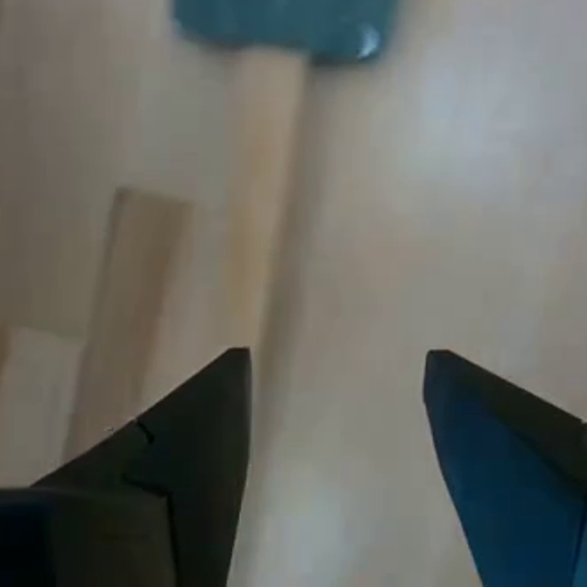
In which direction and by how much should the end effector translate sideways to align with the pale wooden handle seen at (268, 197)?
left: 1.6 cm
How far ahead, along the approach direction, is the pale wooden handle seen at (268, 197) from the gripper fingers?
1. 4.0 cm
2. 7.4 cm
2
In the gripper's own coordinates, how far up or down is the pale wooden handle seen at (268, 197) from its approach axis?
up: 1.7 cm
